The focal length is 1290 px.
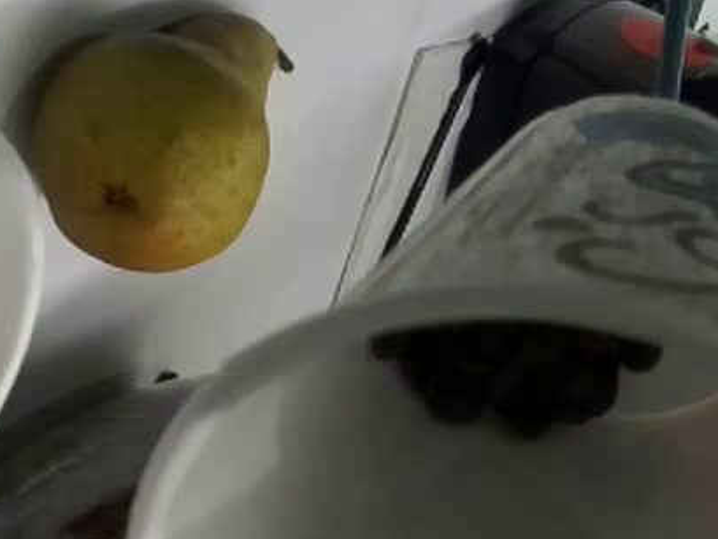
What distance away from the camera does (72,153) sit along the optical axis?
37.2 centimetres

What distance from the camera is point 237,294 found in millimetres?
560

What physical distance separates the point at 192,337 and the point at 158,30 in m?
0.178

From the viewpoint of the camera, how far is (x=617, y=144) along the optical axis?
0.606 ft

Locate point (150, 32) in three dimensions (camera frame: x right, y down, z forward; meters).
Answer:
(-0.058, -0.067, 0.395)

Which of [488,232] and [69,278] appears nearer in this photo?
[488,232]

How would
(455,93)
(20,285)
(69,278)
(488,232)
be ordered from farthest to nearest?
(455,93) → (69,278) → (20,285) → (488,232)

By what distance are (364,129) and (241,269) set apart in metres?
0.086

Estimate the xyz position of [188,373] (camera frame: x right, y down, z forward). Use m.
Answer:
(-0.068, 0.044, 0.556)

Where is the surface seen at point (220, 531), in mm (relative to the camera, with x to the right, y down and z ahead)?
(-17, 33, 168)

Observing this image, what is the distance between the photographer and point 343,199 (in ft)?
1.964

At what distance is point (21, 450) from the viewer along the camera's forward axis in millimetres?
453

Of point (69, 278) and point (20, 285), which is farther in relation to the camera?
point (69, 278)

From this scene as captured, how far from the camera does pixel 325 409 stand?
0.628 ft

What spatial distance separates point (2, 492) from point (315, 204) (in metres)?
0.204

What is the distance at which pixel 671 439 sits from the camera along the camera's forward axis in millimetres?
214

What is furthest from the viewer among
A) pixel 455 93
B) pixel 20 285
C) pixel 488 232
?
pixel 455 93

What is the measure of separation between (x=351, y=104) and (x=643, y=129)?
0.374 m

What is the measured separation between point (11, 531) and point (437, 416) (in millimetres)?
232

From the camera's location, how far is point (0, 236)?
0.213m

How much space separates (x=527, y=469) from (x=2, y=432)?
29.2cm

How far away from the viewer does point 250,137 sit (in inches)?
14.97
